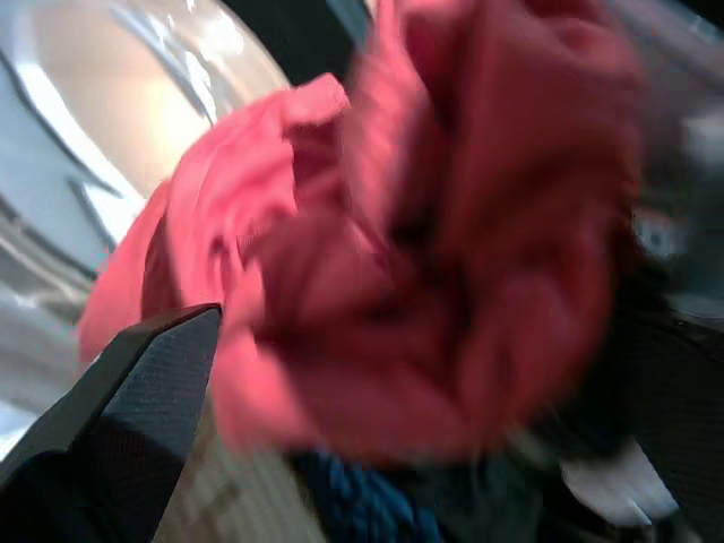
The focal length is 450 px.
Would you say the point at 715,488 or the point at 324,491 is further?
the point at 324,491

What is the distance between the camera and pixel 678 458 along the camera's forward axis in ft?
0.25

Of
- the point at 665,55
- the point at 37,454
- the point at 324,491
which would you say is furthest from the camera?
the point at 324,491

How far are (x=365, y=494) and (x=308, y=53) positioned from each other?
33.0 cm

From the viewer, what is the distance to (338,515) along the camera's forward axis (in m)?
0.36

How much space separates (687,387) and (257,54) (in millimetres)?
263

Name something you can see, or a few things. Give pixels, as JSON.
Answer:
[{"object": "red cloth", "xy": [454, 249]}]

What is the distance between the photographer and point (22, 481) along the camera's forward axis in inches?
2.11

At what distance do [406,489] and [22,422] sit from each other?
1.562 feet

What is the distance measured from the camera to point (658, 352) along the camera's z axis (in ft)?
0.27

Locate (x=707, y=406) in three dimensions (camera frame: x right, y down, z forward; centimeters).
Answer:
(5.9, 2.2, 7.4)

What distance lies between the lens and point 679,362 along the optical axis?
79mm

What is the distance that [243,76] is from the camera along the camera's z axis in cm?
26.9

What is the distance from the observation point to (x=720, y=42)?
0.708ft

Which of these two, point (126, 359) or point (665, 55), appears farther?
point (665, 55)

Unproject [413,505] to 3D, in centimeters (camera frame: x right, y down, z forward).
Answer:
(4.6, 18.8, 36.0)

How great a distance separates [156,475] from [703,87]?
0.29 metres

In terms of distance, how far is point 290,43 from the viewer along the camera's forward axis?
0.825 ft
